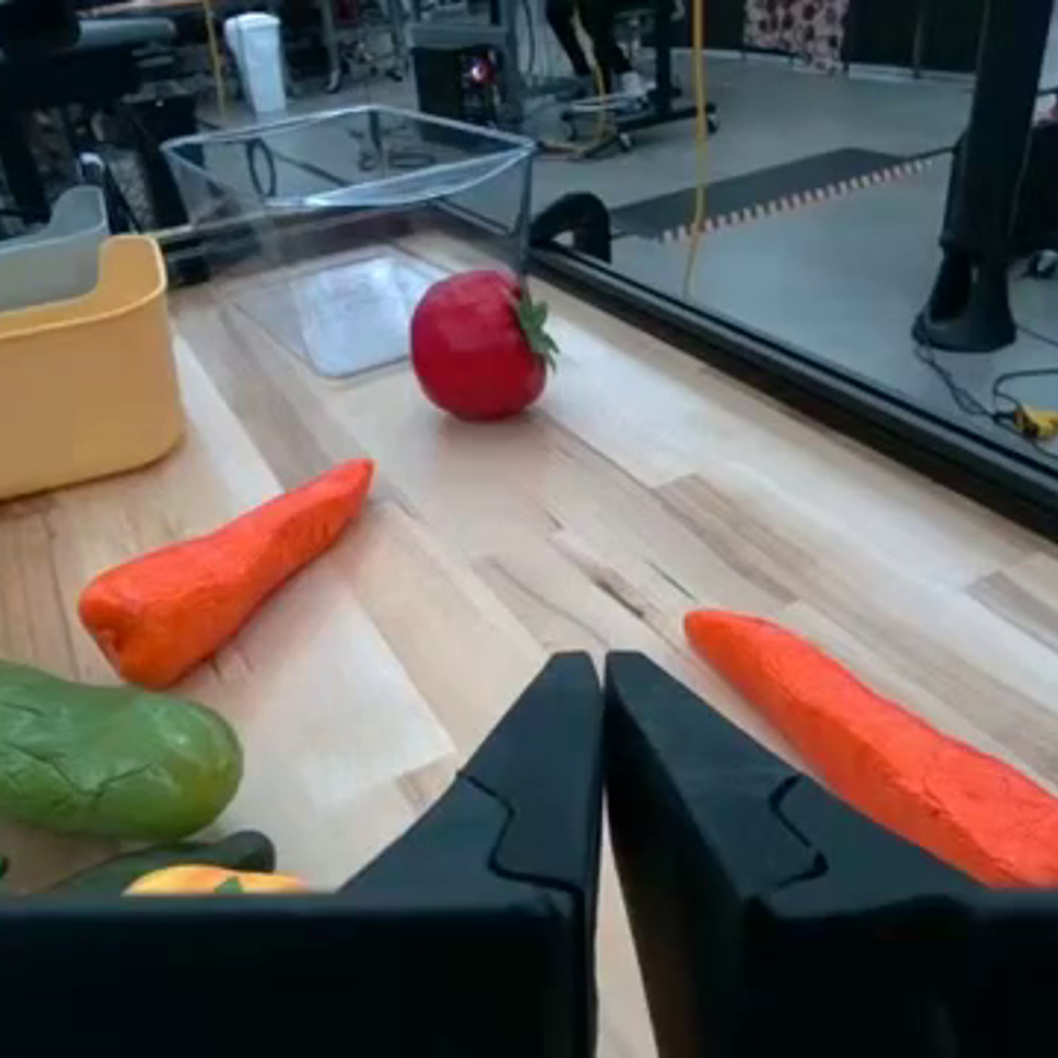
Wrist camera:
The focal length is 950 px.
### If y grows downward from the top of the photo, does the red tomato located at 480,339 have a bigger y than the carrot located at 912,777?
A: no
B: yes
A: no

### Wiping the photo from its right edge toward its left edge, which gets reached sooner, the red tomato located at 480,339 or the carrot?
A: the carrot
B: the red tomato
A: the carrot

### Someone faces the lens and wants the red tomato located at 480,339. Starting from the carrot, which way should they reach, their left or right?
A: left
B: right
B: right

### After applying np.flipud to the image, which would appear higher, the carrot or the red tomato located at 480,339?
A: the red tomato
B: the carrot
B: the carrot

